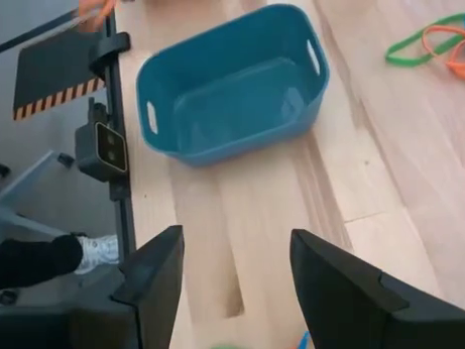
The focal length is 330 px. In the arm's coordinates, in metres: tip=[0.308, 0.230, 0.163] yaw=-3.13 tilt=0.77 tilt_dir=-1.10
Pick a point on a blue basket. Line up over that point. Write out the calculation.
Blue basket: pixel (232, 86)
Going straight down, the gripper lands at: (305, 268)
Error right in the picture ~ -0.056 m
Error up in the picture ~ 0.178 m
Picture right, in the arm's axes = (cos(yaw), sin(yaw)) = (cos(-3.13), sin(-3.13)) = (-1.000, -0.012)
Picture up, in the arm's axes = (-sin(yaw), cos(yaw)) = (0.012, -1.000)
Move = error right * picture right + error up * picture up = -0.056 * (-1.000, -0.012) + 0.178 * (0.012, -1.000) = (0.058, -0.177) m
Target = tip + move = (0.308, 0.230) + (0.058, -0.177) = (0.366, 0.053) m
Length of the move = sqrt(0.058**2 + (-0.177)**2) = 0.186 m
Already lined up (within 0.02 m)? 0.186 >= 0.02, so no
